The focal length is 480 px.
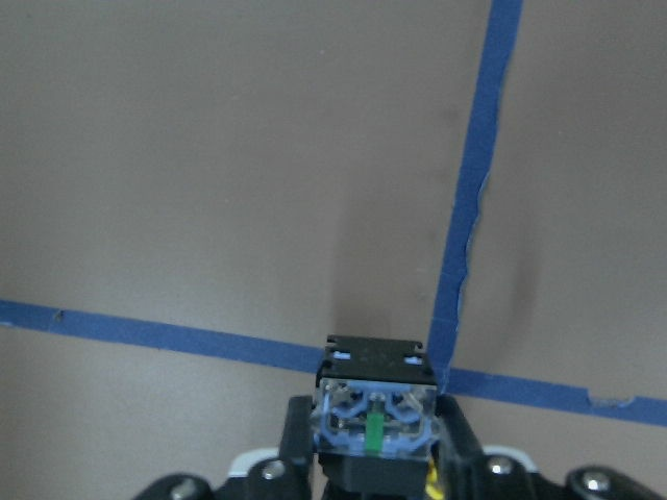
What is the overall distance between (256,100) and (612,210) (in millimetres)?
125

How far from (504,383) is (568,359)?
0.02 meters

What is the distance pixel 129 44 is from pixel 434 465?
16.9cm

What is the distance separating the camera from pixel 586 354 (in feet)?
0.56

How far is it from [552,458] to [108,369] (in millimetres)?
167

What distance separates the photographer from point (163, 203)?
0.17 meters

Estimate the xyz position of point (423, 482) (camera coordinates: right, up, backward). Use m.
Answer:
(0.026, -0.067, -0.141)

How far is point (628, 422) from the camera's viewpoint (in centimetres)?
17.2

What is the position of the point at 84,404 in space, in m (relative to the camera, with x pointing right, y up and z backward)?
(-0.095, -0.058, -0.184)

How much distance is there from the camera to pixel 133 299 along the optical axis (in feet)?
0.58

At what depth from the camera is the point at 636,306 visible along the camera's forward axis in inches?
6.53

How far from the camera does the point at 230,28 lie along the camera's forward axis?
161 mm

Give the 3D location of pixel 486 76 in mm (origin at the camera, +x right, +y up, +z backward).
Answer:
(50, 57, -158)

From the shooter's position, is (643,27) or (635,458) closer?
(643,27)

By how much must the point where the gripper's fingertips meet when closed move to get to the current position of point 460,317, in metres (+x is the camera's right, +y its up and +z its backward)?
(0.032, 0.035, -0.010)

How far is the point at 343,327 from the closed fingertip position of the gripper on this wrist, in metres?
0.03

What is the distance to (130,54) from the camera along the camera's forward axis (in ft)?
0.54

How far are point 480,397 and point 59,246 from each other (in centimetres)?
16.2

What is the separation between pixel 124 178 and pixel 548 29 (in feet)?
0.49

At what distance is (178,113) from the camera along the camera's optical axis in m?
0.17

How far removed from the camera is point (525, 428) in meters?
0.17

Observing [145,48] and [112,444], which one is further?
[112,444]

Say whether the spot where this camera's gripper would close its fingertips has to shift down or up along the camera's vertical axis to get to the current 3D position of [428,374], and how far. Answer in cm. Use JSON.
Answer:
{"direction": "up", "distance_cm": 2.1}

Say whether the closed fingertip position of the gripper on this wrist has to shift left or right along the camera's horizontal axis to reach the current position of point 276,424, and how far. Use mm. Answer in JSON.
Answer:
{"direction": "left", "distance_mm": 34}
